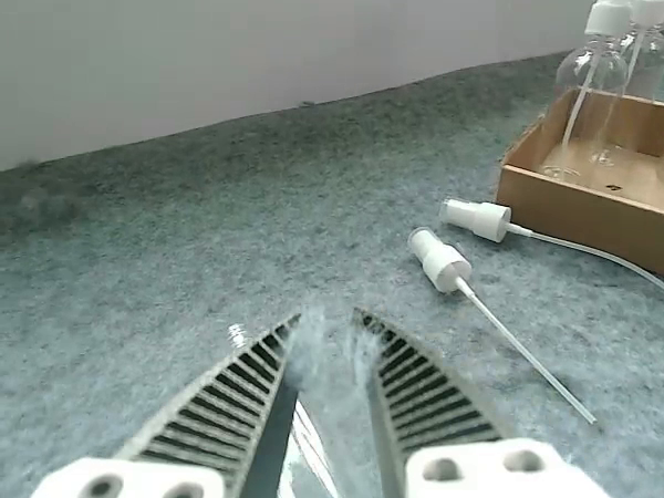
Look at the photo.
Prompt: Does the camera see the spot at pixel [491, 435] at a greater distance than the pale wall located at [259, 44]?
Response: no

